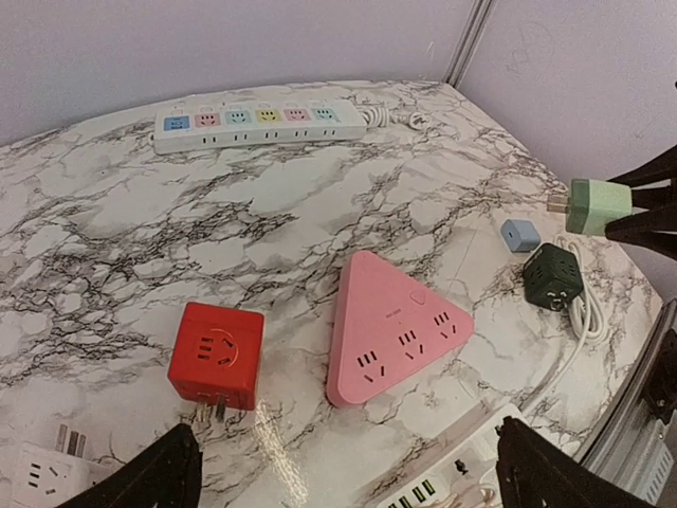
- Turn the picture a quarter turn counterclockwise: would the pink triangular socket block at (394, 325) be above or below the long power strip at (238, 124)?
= above
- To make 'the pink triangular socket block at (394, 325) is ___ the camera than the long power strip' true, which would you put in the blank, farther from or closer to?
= closer to
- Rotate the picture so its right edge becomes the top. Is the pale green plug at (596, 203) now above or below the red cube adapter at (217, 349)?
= above
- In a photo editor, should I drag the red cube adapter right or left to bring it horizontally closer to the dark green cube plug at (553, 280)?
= right
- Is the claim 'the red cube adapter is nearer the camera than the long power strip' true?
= yes
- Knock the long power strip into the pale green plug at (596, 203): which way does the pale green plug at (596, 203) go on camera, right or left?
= right
